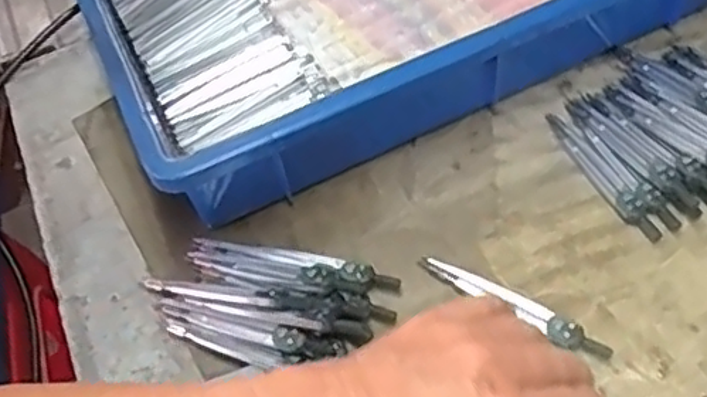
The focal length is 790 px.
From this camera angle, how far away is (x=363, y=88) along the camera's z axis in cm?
44.5

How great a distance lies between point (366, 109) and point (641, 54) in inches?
8.33

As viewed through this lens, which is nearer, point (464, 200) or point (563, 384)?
point (563, 384)

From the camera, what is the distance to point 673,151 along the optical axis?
1.520ft

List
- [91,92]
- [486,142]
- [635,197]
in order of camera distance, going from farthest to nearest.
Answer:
[91,92]
[486,142]
[635,197]

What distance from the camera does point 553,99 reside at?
0.527 meters

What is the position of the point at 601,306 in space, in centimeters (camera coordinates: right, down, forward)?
(13.4, 5.8, 43.3)

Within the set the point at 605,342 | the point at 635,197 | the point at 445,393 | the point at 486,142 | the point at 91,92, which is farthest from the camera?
the point at 91,92

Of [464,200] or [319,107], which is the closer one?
[319,107]

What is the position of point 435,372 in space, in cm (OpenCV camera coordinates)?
(3.2, 6.8, 31.8)

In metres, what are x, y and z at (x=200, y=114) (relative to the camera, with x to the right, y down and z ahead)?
(-0.099, -0.055, 0.509)

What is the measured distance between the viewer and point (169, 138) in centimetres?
50.9

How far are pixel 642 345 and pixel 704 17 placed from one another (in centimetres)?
26.5

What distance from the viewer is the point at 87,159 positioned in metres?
0.536

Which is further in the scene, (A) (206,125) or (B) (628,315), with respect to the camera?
(A) (206,125)

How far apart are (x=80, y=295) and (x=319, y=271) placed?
14.8 centimetres

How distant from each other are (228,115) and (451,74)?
0.474 ft

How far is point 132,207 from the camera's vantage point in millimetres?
507

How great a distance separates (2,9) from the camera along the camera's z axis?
0.660 metres

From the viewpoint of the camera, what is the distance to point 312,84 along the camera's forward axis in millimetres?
507

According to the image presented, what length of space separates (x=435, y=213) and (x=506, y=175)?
2.06 inches

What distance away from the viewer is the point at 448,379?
0.314 metres

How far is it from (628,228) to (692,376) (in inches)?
3.61
